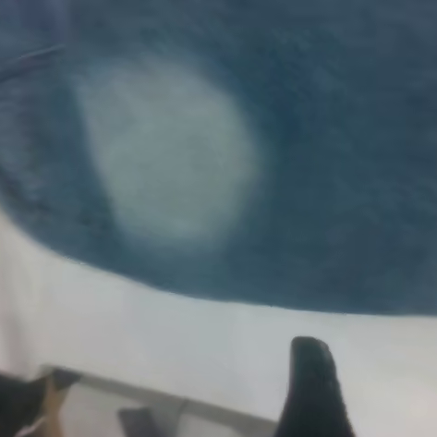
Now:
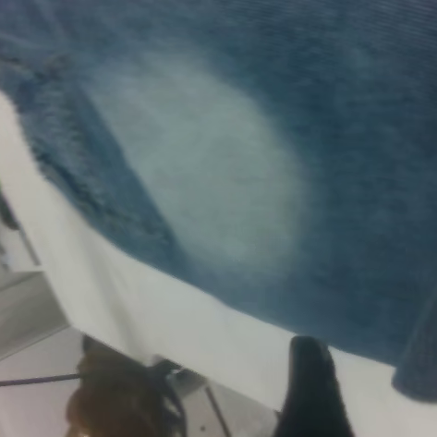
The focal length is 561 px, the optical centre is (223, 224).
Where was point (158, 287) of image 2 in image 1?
[71, 287]
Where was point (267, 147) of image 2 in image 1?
[232, 139]
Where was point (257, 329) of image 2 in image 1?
[173, 318]
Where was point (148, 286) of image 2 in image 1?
[59, 287]
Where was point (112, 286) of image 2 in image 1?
[11, 293]
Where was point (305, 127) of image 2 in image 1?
[267, 124]
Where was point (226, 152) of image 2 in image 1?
[194, 142]
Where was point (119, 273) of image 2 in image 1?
[26, 277]
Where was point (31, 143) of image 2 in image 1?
out of view
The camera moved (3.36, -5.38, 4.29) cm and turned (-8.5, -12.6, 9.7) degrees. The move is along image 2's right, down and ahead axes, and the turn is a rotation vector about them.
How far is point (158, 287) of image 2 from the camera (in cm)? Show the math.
In image 1: (71, 287)
Lens distortion: small
With the camera's turn undone = (71, 287) rotated by (8.5, 12.6, -9.7) degrees = (203, 216)
Shift in y = 216 - 287 = -71 px
Pixels from centre = 216 - 224 = -8 px
Depth = (focal length * move down - pixels from centre * move ahead) / shift = (561 * (-5.38) - (-8) * 4.29) / (-71) = (-3018.18 - (-34.32)) / (-71) = -2983.86 / (-71) = 42.0 cm
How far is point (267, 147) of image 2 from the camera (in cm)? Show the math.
In image 1: (232, 139)
Lens distortion: small
With the camera's turn undone = (232, 139) rotated by (8.5, 12.6, -9.7) degrees = (337, 37)
Shift in y = 37 - 147 = -110 px
Pixels from centre = 37 - 224 = -187 px
Depth = (focal length * move down - pixels from centre * move ahead) / shift = (561 * (-5.38) - (-187) * 4.29) / (-110) = (-3018.18 - (-802.23)) / (-110) = -2215.95 / (-110) = 20.1 cm
